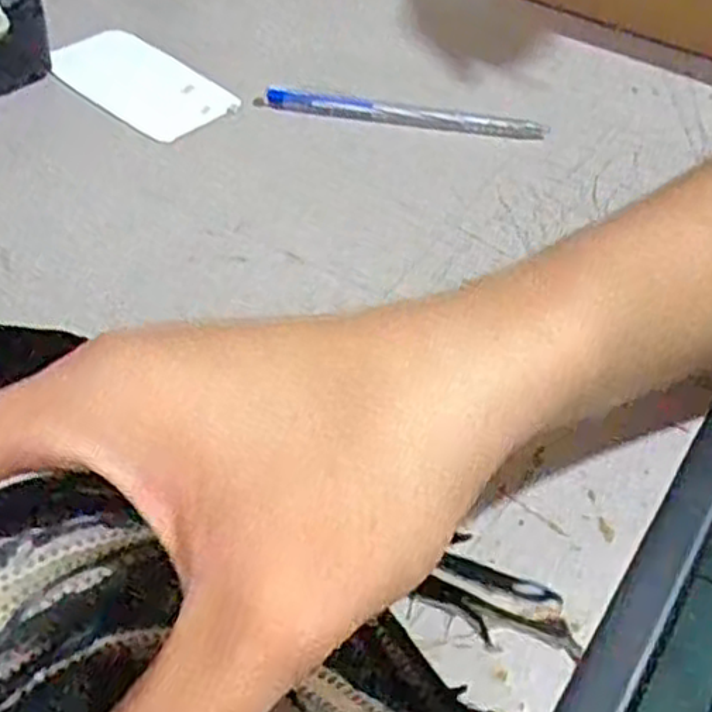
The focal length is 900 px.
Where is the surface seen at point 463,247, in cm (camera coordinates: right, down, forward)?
(4.6, -4.7, 38.0)

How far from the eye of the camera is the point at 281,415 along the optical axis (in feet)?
0.57

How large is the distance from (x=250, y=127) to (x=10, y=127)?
0.357 feet

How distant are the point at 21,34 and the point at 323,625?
14.02 inches

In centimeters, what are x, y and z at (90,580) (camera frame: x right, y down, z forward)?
(-5.1, 4.3, 18.3)

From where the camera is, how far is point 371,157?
0.42 m

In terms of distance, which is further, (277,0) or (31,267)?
(277,0)

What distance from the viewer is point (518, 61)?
487 millimetres

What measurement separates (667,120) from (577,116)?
0.05m

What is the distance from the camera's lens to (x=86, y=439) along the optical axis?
0.18 metres

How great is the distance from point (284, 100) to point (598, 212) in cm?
16.3

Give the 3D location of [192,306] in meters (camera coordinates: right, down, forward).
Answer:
(-0.063, -0.019, 0.350)

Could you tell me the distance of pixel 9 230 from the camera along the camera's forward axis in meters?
0.37

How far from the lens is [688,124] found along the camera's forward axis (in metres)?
0.46

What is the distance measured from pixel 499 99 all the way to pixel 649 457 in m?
0.23

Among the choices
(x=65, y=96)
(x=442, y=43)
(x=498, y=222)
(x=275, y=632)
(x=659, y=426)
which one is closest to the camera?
(x=275, y=632)

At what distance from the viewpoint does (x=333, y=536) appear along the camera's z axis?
0.17 m

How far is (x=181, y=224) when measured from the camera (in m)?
0.38

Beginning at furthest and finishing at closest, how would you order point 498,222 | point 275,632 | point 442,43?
1. point 442,43
2. point 498,222
3. point 275,632

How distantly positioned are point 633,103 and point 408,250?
0.18 meters

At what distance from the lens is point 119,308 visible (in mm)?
346

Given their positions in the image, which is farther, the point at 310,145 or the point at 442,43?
the point at 442,43

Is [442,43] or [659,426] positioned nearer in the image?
[659,426]
